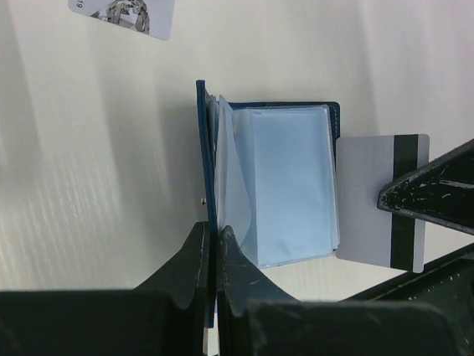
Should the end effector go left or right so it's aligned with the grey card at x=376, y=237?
right

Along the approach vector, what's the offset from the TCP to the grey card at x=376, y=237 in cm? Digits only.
3.3

